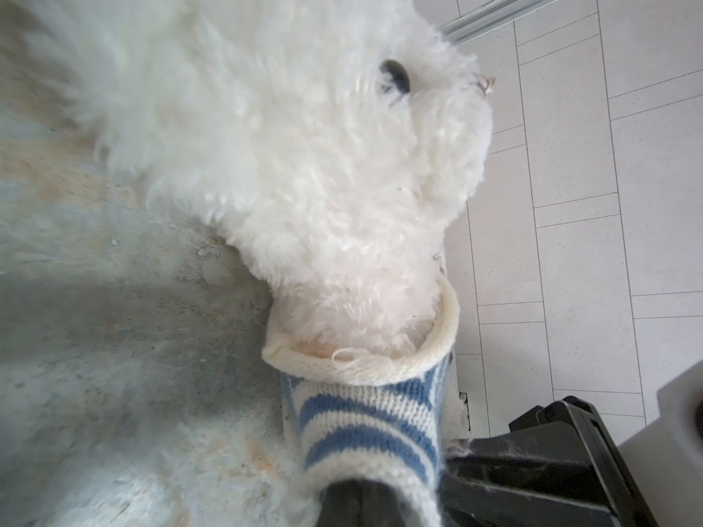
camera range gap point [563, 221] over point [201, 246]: 43 centimeters.
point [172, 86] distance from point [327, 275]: 7 centimeters.
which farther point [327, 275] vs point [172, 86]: Point [327, 275].
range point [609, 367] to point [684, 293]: 16 centimeters.
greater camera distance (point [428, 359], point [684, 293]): Point [684, 293].
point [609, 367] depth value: 52 centimeters.
